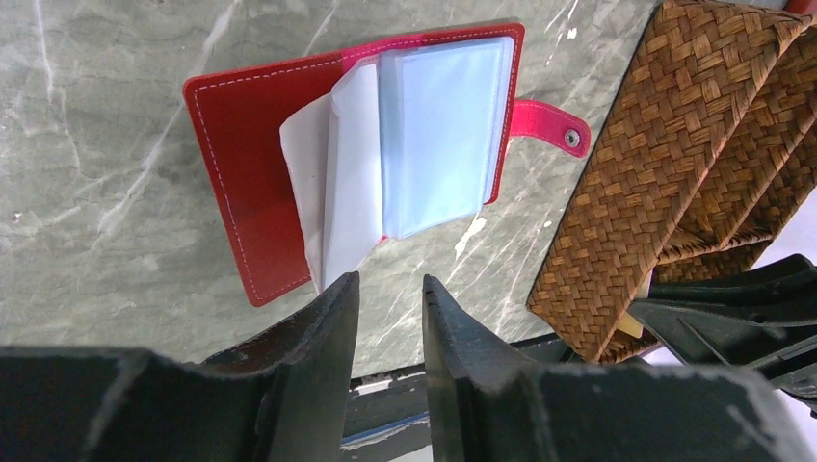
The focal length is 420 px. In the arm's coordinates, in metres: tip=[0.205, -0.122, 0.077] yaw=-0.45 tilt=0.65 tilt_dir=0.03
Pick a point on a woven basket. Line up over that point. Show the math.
Woven basket: at (693, 164)
Going straight down, the gripper lands at: (313, 200)
Gap right in the image ≈ 0.212 m
Gap up in the image ≈ -0.006 m, after correcting for the viewing angle (in raw pixels, the point is above the landing spot)
Image right, in the arm's axes = (cos(yaw), sin(yaw)) = (cos(-0.45), sin(-0.45)) = (0.900, -0.435)
Image up, in the arm's axes = (-sin(yaw), cos(yaw)) = (0.435, 0.900)
Move = gap right · image right + gap up · image up = 0.212 · (0.900, -0.435) + (-0.006) · (0.435, 0.900) = (0.188, -0.098) m
New position = tip + move = (0.205, -0.122) + (0.188, -0.098) = (0.393, -0.220) m
Distance to move = √(0.188² + (-0.098)²) = 0.212 m
Lined up before the move (within 0.02 m)? 0.212 ≥ 0.02, so no
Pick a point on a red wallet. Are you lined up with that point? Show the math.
Red wallet: at (242, 100)
Going straight down, the gripper lands at: (313, 200)
Gap right in the image ≈ -0.023 m
Gap up in the image ≈ 0.052 m
Image right, in the arm's axes = (cos(yaw), sin(yaw)) = (cos(-0.45), sin(-0.45)) = (0.900, -0.435)
Image up, in the arm's axes = (-sin(yaw), cos(yaw)) = (0.435, 0.900)
Move = gap right · image right + gap up · image up = -0.023 · (0.900, -0.435) + 0.052 · (0.435, 0.900) = (0.002, 0.057) m
New position = tip + move = (0.205, -0.122) + (0.002, 0.057) = (0.207, -0.065) m
Distance to move = √(0.002² + 0.057²) = 0.057 m
Lined up (within 0.02 m)? 0.057 ≥ 0.02, so no
